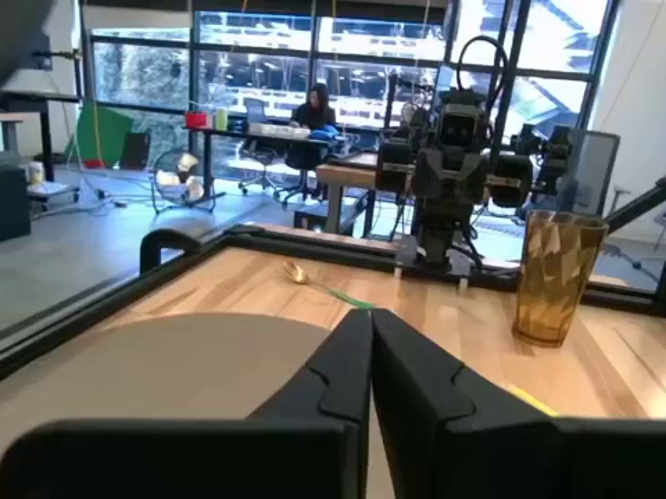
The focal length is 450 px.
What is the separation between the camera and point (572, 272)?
532 millimetres

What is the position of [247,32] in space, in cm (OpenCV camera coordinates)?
(-83.4, -211.5, 437.6)

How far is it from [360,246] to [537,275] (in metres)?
0.355

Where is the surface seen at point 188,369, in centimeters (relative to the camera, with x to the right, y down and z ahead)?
(-14.0, 11.6, 43.0)

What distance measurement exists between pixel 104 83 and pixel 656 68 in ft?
16.997

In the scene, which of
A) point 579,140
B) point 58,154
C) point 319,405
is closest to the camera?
point 319,405

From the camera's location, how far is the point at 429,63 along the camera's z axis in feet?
13.694

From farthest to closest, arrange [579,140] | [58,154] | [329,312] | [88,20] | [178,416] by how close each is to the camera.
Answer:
[88,20] > [58,154] > [579,140] > [329,312] > [178,416]

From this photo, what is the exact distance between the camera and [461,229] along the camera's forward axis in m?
0.745

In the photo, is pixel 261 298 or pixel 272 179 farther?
pixel 272 179

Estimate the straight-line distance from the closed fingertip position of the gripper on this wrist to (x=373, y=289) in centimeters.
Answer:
57.9

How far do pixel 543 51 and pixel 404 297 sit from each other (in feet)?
14.777

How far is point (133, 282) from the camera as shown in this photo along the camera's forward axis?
1.894ft

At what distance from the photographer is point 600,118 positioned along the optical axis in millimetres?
3986

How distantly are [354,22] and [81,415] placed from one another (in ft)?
14.757

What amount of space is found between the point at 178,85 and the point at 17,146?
1.662 metres

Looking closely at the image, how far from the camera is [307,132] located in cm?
352.6

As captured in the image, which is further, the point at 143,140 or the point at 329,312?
the point at 143,140

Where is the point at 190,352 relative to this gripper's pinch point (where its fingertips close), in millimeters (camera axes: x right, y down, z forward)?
(-155, 86, 348)

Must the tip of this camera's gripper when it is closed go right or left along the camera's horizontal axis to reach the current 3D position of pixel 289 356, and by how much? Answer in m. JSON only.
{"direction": "left", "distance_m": 0.056}

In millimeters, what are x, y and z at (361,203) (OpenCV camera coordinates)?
(190, -313, 3045)

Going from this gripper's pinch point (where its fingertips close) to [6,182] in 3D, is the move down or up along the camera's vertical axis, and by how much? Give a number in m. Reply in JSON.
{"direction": "up", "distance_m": 0.461}

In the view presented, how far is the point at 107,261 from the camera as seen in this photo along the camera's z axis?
2866mm

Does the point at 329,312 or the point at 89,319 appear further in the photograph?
the point at 329,312

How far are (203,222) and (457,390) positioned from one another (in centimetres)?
387.7

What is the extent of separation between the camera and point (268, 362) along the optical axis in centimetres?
45.6

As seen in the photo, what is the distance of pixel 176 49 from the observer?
446.0cm
